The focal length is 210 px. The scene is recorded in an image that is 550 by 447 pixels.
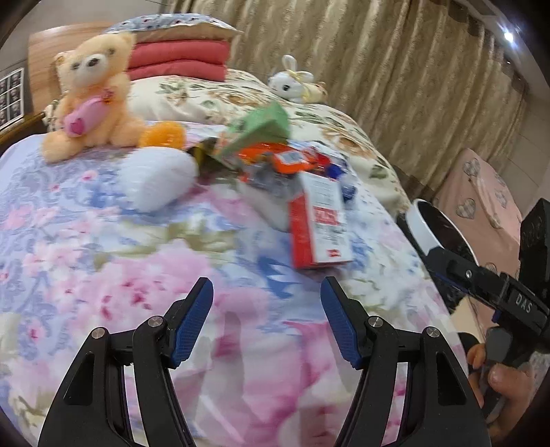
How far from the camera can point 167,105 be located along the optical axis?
0.475m

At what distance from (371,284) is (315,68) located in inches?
61.77

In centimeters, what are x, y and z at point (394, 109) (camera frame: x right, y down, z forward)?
(101.3, -90.9, 124.6)

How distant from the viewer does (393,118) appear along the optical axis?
1301 millimetres

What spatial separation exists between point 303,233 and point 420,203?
0.315m

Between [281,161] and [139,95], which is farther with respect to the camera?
[139,95]

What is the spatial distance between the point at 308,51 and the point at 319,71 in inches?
7.41

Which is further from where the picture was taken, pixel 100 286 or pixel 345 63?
pixel 345 63

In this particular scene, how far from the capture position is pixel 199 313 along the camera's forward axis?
0.310ft

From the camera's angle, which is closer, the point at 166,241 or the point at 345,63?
the point at 166,241

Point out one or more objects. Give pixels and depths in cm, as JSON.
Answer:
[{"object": "red-and-white cardboard carton", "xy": [320, 224], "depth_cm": 17.6}]

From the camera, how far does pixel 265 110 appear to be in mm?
200

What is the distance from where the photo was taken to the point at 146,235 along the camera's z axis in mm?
170

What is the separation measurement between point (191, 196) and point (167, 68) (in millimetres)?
740

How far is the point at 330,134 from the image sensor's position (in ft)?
1.681

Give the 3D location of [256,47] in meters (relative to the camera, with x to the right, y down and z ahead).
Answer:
(-0.060, -1.299, 1.145)

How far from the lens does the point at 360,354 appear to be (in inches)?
2.38

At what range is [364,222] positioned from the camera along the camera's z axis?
10.77 inches
